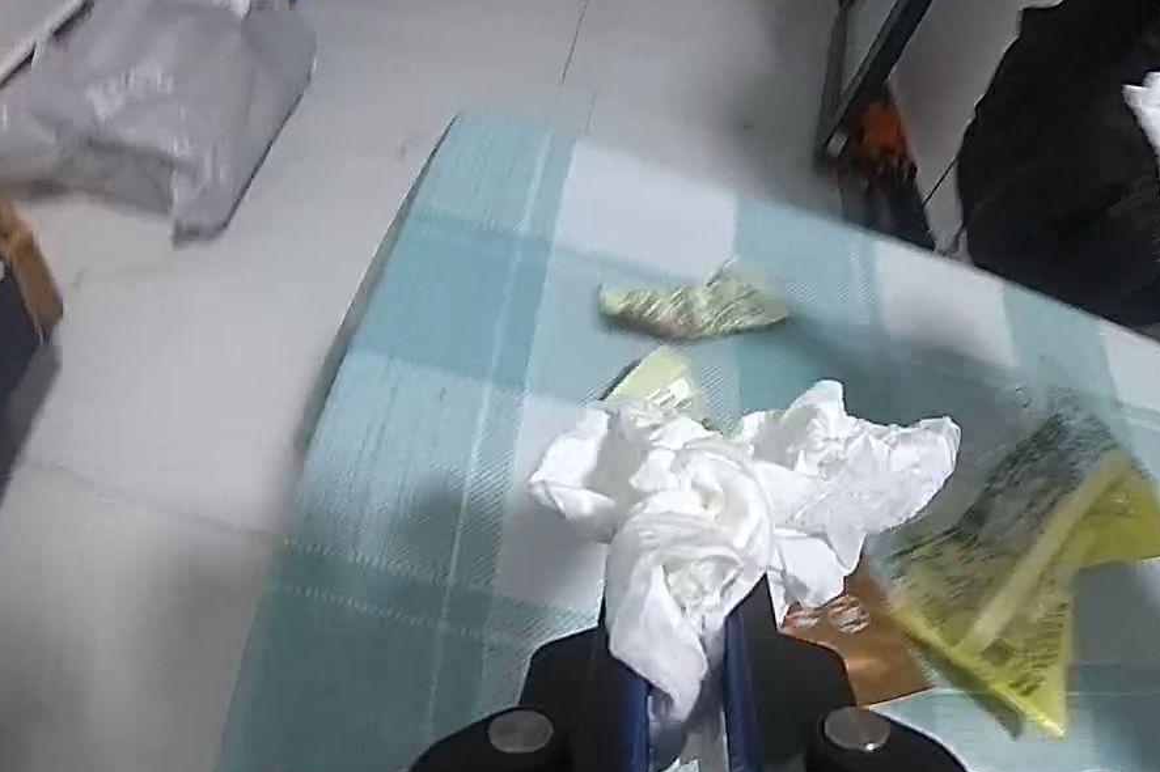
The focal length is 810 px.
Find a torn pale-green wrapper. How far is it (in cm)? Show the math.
Location: (695, 306)
Edge pixels: (606, 322), (774, 291)
Span in pixels = √((774 − 606)² + (322 − 291)²) = 171 px
Real span ≈ 6.6 cm
Depth = focal length × real span ÷ span in pixels = 810 × 6.6 ÷ 171 = 31.3 cm
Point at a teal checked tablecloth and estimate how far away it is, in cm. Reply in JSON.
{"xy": [447, 431], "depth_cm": 23.9}
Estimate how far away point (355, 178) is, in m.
0.858
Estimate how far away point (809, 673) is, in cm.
9.0
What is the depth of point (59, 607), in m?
0.487
